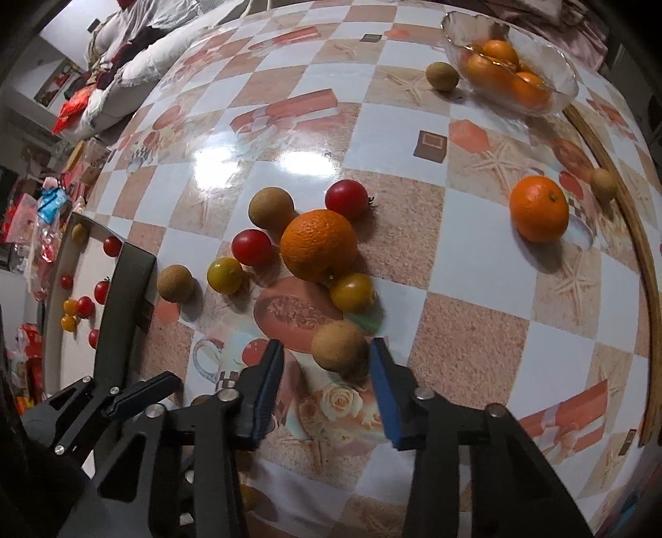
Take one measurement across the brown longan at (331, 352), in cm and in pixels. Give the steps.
Physical span ≈ 2.6 cm
Endpoints: (314, 361), (364, 336)
Span in pixels = √((364 - 314)² + (361 - 336)²) = 56 px
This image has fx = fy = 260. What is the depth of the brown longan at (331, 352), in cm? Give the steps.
Depth = focal length · physical span / span in pixels = 260 · 2.6 / 56 = 12.1 cm
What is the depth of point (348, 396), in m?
0.125
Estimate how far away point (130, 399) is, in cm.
11.0
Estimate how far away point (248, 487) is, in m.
0.120
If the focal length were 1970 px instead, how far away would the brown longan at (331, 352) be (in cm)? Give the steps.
Depth = focal length · physical span / span in pixels = 1970 · 2.6 / 56 = 91.5 cm
